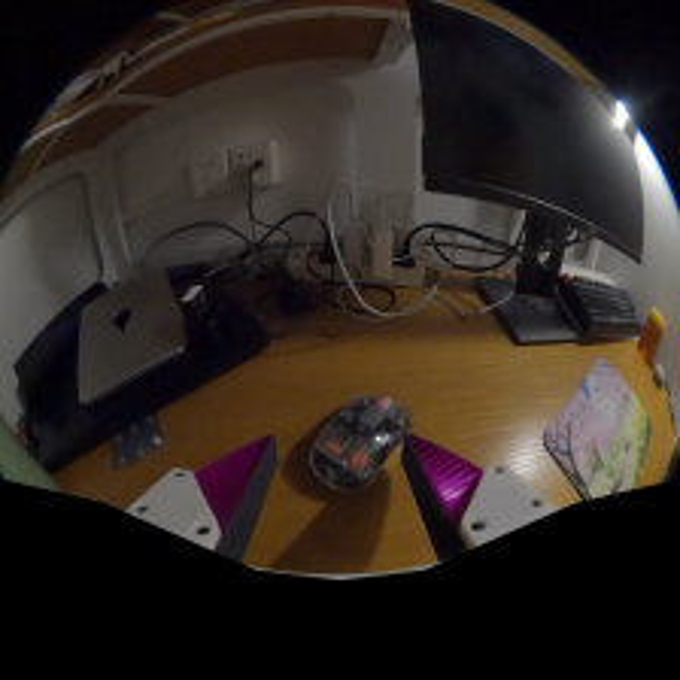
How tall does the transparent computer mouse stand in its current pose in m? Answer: About 0.033 m
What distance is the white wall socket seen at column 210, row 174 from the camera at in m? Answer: About 0.381 m
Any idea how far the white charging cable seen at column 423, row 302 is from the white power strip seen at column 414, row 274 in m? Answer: About 0.058 m
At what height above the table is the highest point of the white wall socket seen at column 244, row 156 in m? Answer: About 0.250 m
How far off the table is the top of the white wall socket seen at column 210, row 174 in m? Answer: About 0.248 m
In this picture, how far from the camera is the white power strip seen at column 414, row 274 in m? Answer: About 0.424 m
